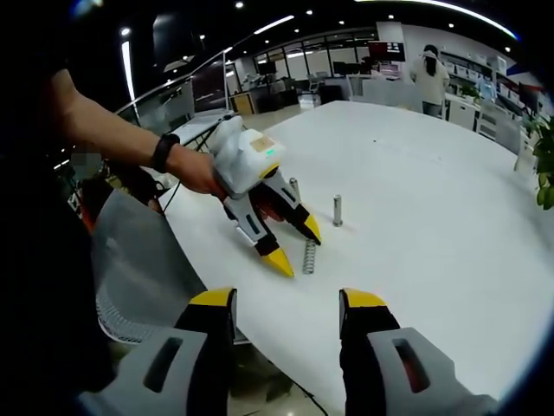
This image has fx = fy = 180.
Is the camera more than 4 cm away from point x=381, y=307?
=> yes
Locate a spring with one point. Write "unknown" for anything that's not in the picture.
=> x=308, y=256
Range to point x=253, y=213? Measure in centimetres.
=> about 22.7 cm
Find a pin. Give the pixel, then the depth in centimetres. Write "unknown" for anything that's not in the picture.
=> x=338, y=211, 27.8 cm
